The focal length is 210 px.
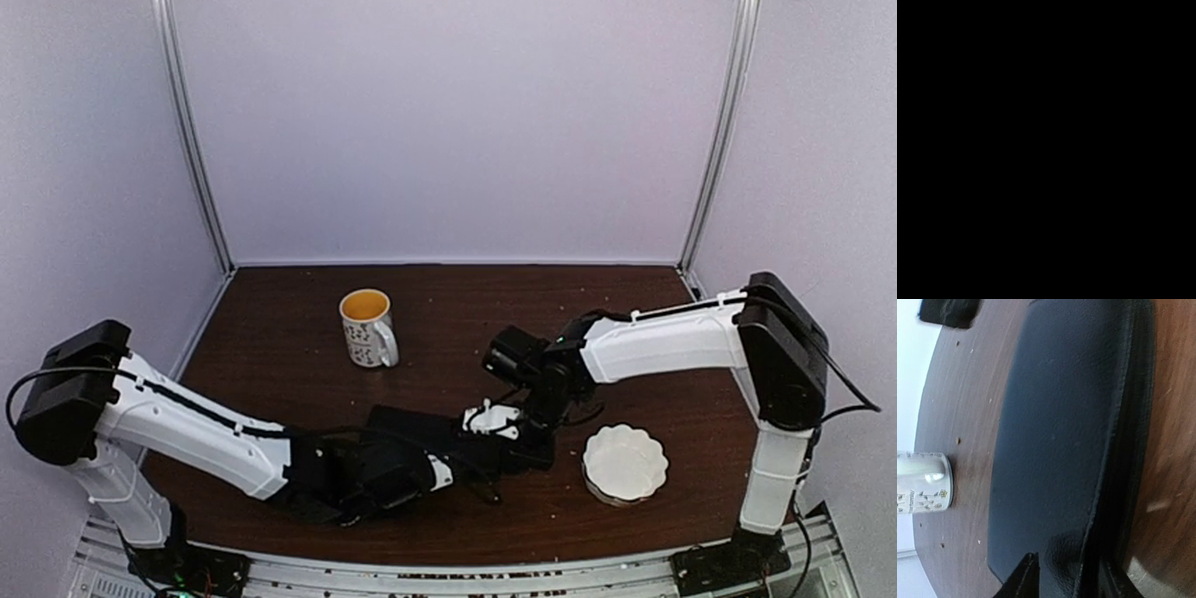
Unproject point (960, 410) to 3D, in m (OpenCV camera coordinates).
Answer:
(-0.119, -0.052, 0.269)

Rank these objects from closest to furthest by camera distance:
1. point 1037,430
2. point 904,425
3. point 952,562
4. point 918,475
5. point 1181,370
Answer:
point 1181,370 → point 1037,430 → point 918,475 → point 952,562 → point 904,425

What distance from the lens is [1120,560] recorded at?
10.3cm

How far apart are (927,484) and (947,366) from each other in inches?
8.66

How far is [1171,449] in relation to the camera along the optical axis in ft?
0.303

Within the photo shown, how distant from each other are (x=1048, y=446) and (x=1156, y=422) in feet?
0.212

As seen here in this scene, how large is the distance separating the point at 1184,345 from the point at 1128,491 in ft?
0.281

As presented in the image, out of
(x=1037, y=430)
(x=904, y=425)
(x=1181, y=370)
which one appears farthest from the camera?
(x=904, y=425)

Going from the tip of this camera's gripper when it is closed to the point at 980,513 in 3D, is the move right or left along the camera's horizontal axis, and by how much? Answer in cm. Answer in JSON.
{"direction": "left", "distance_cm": 8.5}

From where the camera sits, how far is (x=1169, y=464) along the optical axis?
93 millimetres

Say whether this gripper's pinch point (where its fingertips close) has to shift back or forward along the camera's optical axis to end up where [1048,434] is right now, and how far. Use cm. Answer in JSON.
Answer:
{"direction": "forward", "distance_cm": 3.6}

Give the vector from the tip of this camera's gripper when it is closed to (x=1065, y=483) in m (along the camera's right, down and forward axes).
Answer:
(0.000, -0.037, 0.021)

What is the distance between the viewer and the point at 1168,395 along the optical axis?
94 millimetres

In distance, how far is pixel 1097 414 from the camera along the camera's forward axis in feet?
0.332

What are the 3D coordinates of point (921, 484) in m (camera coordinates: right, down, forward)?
(-0.161, 0.045, 0.234)

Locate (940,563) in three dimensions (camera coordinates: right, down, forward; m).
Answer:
(-0.225, 0.232, 0.351)

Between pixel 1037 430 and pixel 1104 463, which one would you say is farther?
pixel 1037 430

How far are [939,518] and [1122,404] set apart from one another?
1.176 feet

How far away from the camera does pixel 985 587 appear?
219 mm

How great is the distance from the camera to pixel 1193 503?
0.082m

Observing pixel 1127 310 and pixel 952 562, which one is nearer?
pixel 1127 310

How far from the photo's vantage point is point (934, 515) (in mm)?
355

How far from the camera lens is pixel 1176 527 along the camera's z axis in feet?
0.286

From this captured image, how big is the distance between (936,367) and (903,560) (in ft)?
2.088

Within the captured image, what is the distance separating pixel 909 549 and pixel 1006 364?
2.402 feet

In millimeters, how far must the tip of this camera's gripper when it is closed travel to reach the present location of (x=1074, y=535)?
15

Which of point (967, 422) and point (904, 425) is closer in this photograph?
point (967, 422)
